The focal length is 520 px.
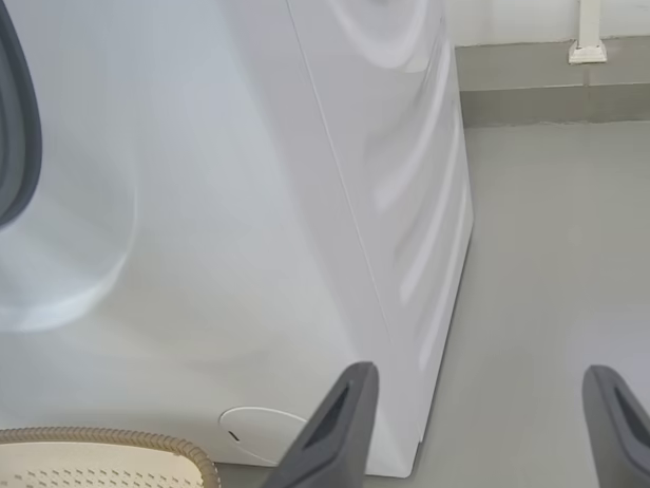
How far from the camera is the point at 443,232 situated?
549 mm

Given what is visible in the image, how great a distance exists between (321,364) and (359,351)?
1.27 inches

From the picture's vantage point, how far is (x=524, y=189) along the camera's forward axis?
0.765m

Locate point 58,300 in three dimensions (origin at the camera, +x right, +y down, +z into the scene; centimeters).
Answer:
(-18.8, 4.3, 42.6)

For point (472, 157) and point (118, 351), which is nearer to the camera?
point (118, 351)

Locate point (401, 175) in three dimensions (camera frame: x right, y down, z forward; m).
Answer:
(0.060, -0.054, 0.414)

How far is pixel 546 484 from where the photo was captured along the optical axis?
409 millimetres

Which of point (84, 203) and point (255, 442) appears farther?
point (255, 442)

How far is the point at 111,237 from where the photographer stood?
0.359 meters

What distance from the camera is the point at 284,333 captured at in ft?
1.144

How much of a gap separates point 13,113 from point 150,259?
0.328 feet

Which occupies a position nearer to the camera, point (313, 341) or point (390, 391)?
point (313, 341)

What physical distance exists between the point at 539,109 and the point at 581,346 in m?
0.510

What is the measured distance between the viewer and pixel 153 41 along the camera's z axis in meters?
0.244

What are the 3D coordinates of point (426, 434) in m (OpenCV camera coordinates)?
(0.096, 0.188, 0.490)

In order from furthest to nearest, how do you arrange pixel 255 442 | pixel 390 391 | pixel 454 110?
pixel 454 110
pixel 255 442
pixel 390 391

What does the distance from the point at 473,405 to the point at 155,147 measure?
376 millimetres

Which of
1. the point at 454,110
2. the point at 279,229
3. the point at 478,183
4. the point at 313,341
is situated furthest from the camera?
the point at 478,183

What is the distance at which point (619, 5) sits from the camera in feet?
3.022

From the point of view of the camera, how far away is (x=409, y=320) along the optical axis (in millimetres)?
433

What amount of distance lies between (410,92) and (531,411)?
320 mm

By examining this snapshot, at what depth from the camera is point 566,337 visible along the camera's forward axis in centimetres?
52.8

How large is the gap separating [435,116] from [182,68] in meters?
0.316
